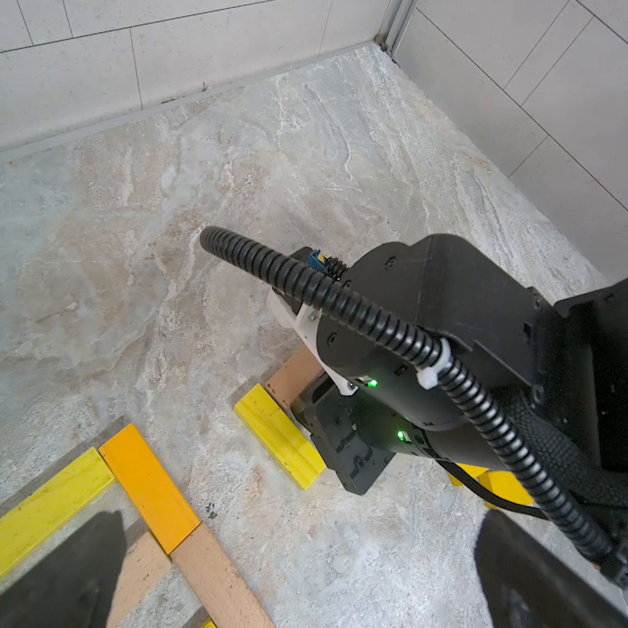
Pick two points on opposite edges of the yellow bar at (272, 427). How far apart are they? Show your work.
Physical size ≈ 8.8 cm
Edges: (245, 395), (315, 477)
Size in the image = √((315 − 245)² + (477 − 395)²) = 108 px
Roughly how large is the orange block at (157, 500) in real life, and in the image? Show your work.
Physical size ≈ 8.8 cm
Edges: (114, 436), (184, 539)
Size in the image = √((184 − 114)² + (539 − 436)²) = 125 px
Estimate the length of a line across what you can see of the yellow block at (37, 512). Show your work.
Physical size ≈ 2.9 cm
Edges: (26, 498), (53, 532)
Size in the image = √((53 − 26)² + (532 − 498)²) = 43 px
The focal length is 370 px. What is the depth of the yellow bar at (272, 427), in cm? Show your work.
Depth = focal length × physical size / size in the image = 370 × 8.8 / 108 = 30.1 cm
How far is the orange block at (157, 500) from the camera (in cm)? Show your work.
Depth = focal length × physical size / size in the image = 370 × 8.8 / 125 = 26.0 cm
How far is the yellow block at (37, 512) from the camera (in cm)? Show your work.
Depth = focal length × physical size / size in the image = 370 × 2.9 / 43 = 25.0 cm
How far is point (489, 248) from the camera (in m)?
0.492
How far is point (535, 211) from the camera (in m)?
0.551
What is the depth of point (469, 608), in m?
0.311
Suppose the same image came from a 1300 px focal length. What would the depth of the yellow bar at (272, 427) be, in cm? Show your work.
Depth = focal length × physical size / size in the image = 1300 × 8.8 / 108 = 105.9 cm
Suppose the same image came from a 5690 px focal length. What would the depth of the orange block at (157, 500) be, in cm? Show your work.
Depth = focal length × physical size / size in the image = 5690 × 8.8 / 125 = 400.6 cm
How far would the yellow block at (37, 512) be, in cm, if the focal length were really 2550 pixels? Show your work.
Depth = focal length × physical size / size in the image = 2550 × 2.9 / 43 = 172.0 cm
